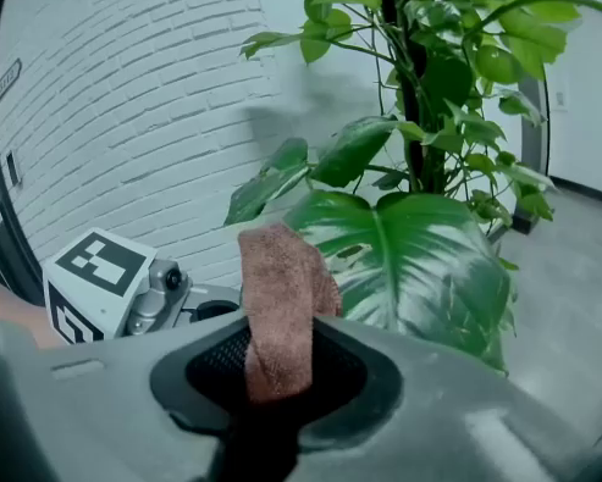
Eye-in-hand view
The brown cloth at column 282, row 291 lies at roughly 96 mm from the camera.
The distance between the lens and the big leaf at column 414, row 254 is 133 mm.
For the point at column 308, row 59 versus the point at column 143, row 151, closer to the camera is the point at column 308, row 59.
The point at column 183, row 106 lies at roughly 399 mm from the camera.
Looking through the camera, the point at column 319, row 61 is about 437 mm away.
